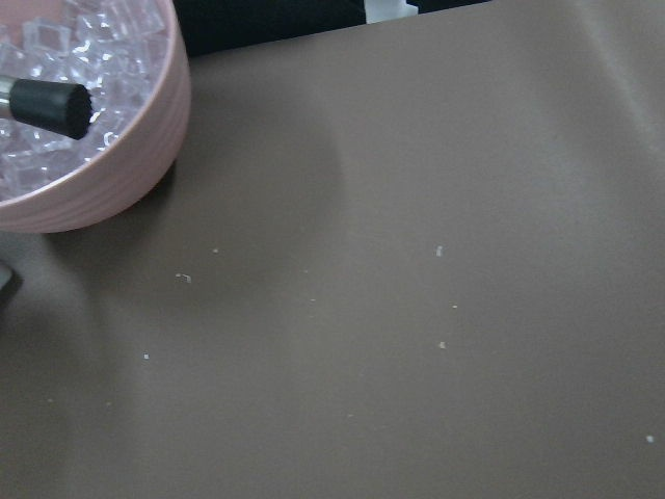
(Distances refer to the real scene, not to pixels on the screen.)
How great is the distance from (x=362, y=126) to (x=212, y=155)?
0.11m

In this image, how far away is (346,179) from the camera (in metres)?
0.34

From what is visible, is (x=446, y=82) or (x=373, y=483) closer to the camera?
(x=373, y=483)

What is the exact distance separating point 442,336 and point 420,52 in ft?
0.74

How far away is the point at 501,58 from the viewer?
0.36 m

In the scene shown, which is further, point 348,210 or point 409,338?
point 348,210

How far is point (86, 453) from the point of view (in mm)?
279

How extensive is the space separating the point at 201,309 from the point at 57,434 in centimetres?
10.9

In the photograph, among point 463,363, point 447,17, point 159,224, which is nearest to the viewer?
point 463,363

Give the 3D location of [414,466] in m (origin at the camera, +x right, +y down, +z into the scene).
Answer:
(0.043, 0.115, 0.259)

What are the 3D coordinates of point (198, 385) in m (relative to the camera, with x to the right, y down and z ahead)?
(-0.080, 0.079, 0.289)

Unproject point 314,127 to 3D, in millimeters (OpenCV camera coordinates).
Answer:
(-14, -92, 357)

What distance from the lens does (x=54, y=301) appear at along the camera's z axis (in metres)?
0.32

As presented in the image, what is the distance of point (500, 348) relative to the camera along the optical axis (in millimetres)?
280

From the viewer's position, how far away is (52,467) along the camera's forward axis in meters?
0.28

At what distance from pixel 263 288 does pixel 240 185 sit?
8.1 centimetres

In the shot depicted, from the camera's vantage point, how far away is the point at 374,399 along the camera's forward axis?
0.903 feet

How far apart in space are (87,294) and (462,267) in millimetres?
245

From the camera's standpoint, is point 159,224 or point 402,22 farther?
point 402,22

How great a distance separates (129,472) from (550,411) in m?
0.24

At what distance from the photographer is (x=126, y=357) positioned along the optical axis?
30.1 centimetres

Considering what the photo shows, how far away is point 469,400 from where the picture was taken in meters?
0.27

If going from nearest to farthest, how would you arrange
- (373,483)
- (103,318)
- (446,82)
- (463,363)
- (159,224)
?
1. (373,483)
2. (463,363)
3. (103,318)
4. (159,224)
5. (446,82)
